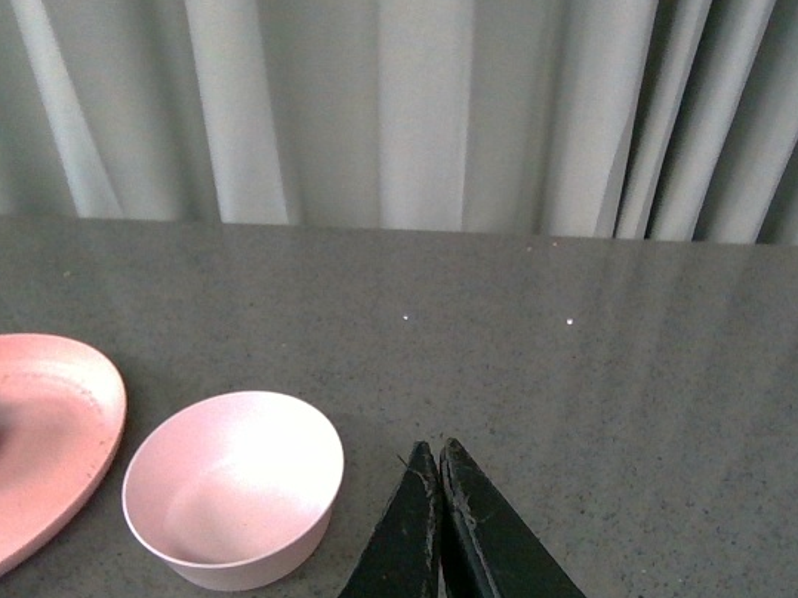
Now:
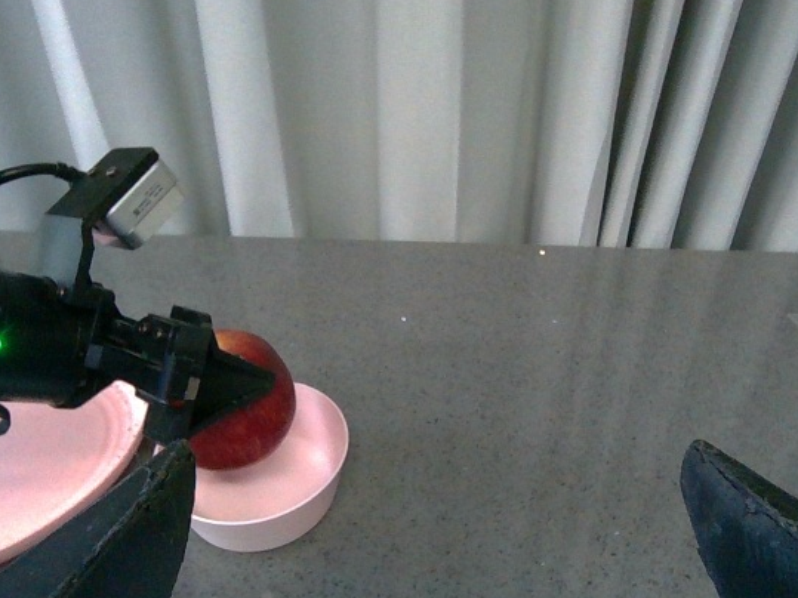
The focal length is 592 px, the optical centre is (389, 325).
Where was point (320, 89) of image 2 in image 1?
[317, 64]
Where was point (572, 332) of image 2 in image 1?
[588, 334]
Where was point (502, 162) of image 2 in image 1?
[514, 146]
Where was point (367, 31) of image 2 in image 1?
[369, 0]
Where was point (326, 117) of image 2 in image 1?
[323, 95]
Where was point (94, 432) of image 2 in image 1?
[61, 447]
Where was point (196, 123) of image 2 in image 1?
[183, 100]
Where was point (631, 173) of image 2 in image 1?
[654, 161]
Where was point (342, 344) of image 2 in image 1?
[339, 345]
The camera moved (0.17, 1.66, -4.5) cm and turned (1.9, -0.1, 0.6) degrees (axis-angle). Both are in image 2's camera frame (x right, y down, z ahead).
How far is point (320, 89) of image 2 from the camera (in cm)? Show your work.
Match in image 1: (317, 64)
Lens distortion: small
With the camera's turn undone = (317, 64) rotated by (-1.9, 0.1, -0.6) degrees = (316, 88)
Disparity in x = 316 - 320 = -4 px, too small to triangulate
Estimated depth ≈ 64.4 cm
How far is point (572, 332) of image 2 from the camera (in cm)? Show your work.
Match in image 1: (588, 334)
Lens distortion: small
With the camera's turn undone = (588, 334) rotated by (-1.9, 0.1, -0.6) degrees = (590, 352)
Disparity in y = 352 - 332 = 20 px
Pixels from centre = 352 - 325 = 27 px
Depth = (focal length × move down - pixels from centre × move ahead) / disparity = (592 × 1.66 - 27 × (-4.5)) / 20 = (982.72 - (-121.5)) / 20 = 1104.22 / 20 = 55.2 cm
